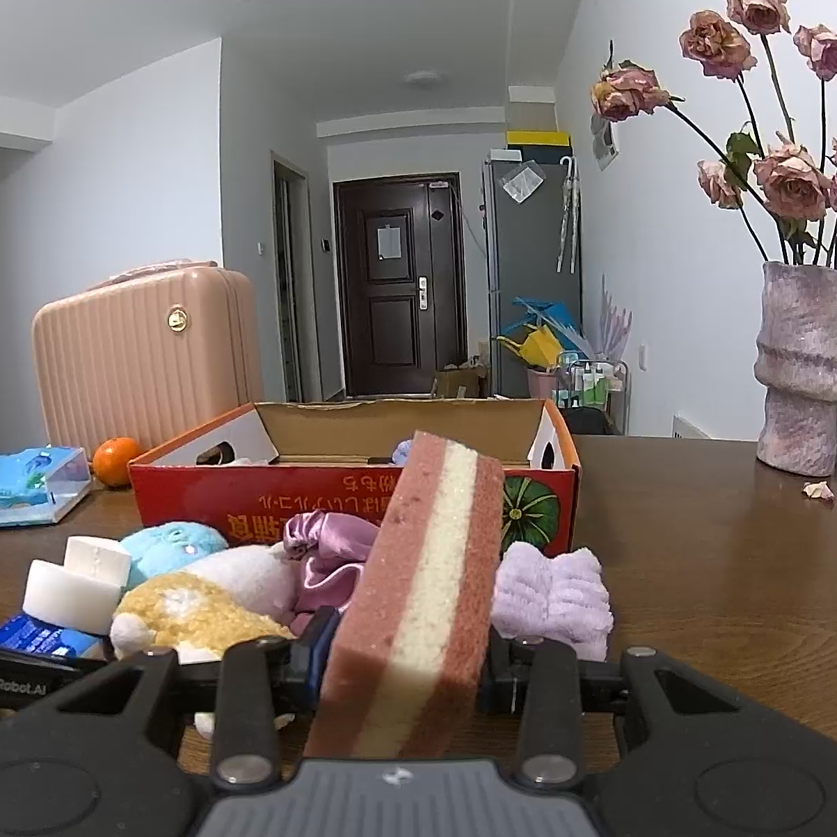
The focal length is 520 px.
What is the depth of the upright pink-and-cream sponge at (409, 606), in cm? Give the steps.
Physical size ≈ 2.8 cm
Endpoints: (355, 592), (487, 626)
Size in the image = √((487 - 355)² + (626 - 592)²) = 136 px
Depth = focal length × physical size / size in the image = 520 × 2.8 / 136 = 10.7 cm
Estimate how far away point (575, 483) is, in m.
0.30
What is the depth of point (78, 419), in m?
0.59
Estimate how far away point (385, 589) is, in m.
0.10
